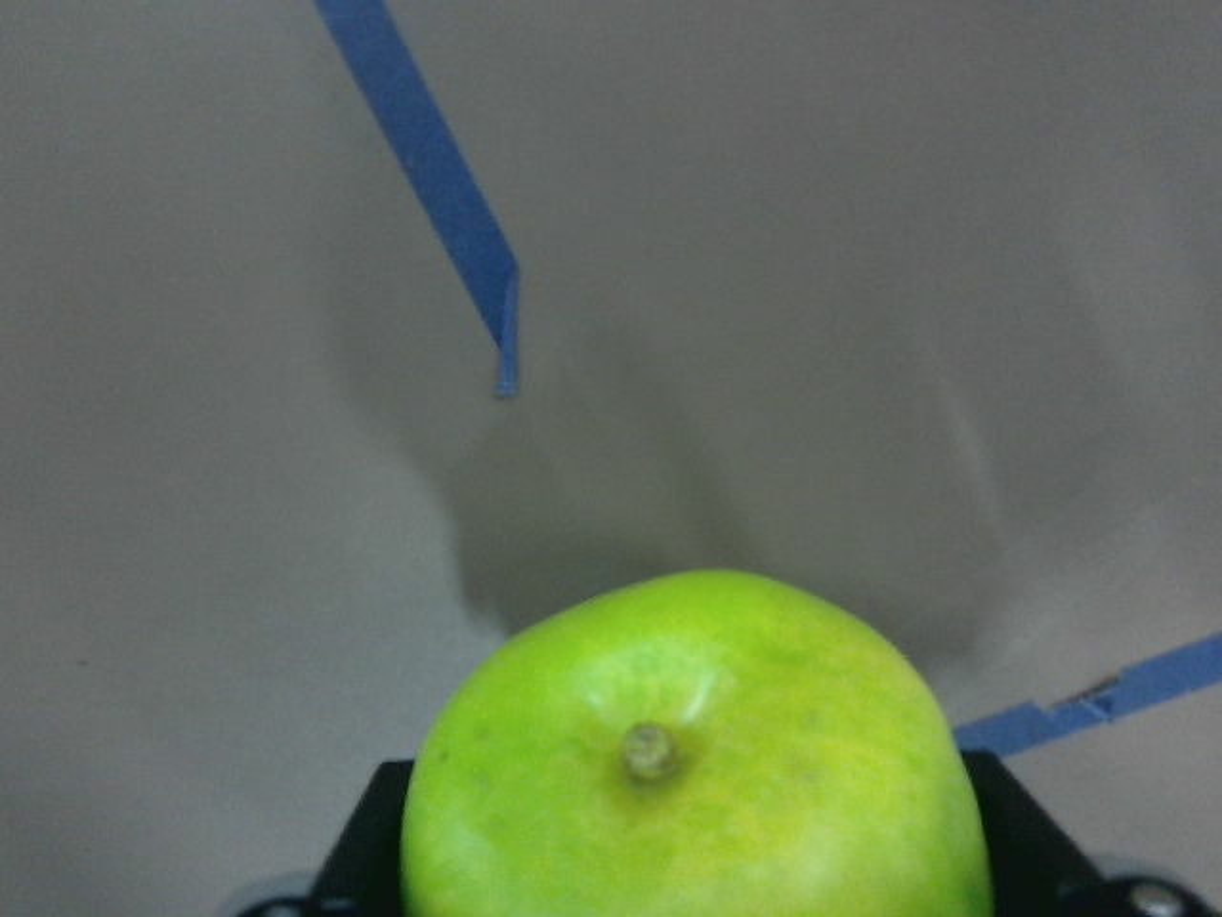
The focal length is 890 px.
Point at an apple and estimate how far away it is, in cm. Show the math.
Location: (707, 744)
Edge pixels: (422, 744), (953, 744)
Size in the image = 953 - 422 = 531 px
Physical size ≈ 7.8 cm
Distance = focal length · physical size / size in the image = 890 · 7.8 / 531 = 13.1 cm
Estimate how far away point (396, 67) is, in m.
0.140
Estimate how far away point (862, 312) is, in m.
0.145
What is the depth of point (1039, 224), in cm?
13.9
